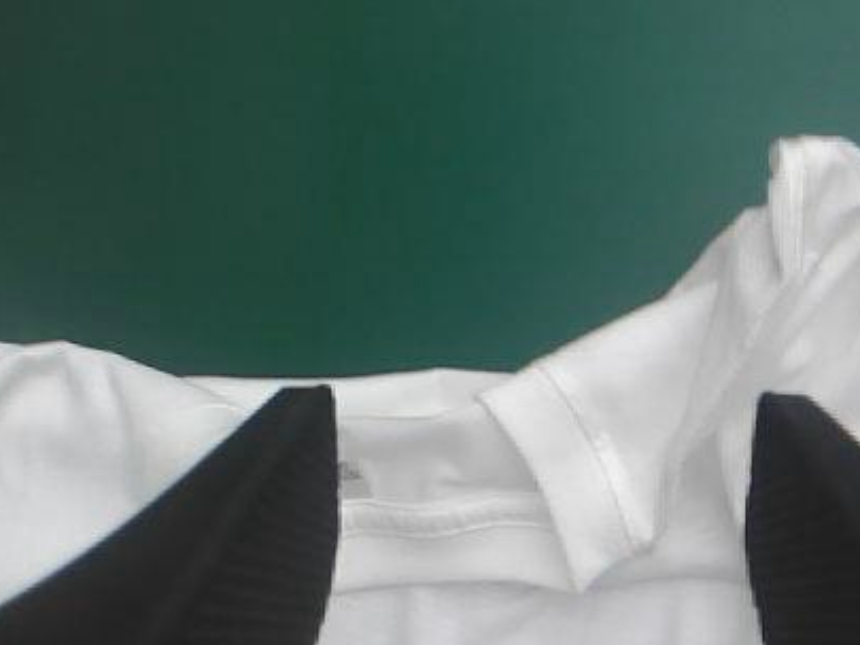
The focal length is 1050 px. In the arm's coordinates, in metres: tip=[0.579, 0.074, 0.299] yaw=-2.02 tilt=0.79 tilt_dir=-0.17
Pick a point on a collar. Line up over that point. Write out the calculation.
Collar: at (578, 491)
Where the gripper would land: (720, 566)
Gap right in the image ≈ -0.038 m
Gap up in the image ≈ 0.019 m
Image right, in the arm's axes = (cos(yaw), sin(yaw)) = (cos(-2.02), sin(-2.02)) = (-0.434, -0.901)
Image up, in the arm's axes = (-sin(yaw), cos(yaw)) = (0.901, -0.434)
Move = gap right * image right + gap up * image up = -0.038 * (-0.434, -0.901) + 0.019 * (0.901, -0.434) = (0.034, 0.026) m
New position = tip + move = (0.579, 0.074) + (0.034, 0.026) = (0.613, 0.100) m
Distance to move = sqrt(0.034^2 + 0.026^2) = 0.043 m
Lined up already (within 0.02 m)? 0.043 >= 0.02, so no
